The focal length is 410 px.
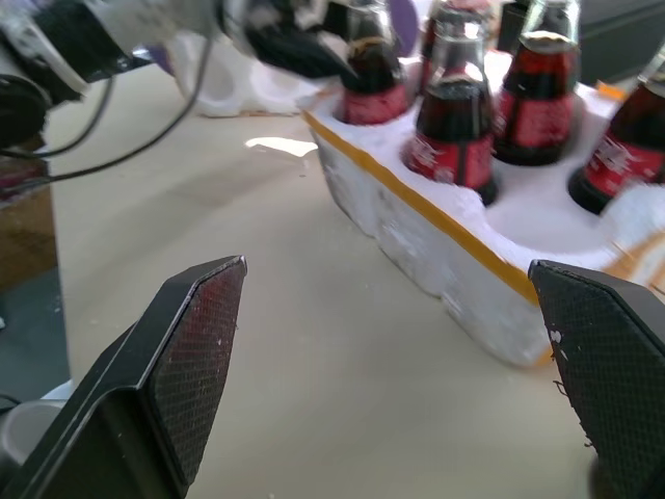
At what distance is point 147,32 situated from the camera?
0.300 m

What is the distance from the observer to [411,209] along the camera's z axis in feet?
0.843

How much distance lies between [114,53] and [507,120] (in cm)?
28.8

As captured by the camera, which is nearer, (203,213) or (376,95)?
(376,95)

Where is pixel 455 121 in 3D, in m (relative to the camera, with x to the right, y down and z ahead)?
(0.073, -0.074, 0.235)

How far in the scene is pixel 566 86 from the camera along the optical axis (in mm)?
261

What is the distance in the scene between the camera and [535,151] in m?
0.285

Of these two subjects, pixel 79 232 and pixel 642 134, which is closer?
pixel 642 134

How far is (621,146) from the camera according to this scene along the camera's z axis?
22.5 cm

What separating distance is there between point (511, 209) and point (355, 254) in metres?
0.133

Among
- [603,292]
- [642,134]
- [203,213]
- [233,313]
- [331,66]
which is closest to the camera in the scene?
[603,292]

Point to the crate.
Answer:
[436, 260]

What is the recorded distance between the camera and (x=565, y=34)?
25.1cm

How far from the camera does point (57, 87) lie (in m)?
0.301

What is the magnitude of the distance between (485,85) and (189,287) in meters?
0.221

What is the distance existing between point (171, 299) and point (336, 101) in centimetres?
28.0

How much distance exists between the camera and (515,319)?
21.7cm

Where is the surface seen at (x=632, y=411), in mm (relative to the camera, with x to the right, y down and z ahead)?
(48, 26, 64)
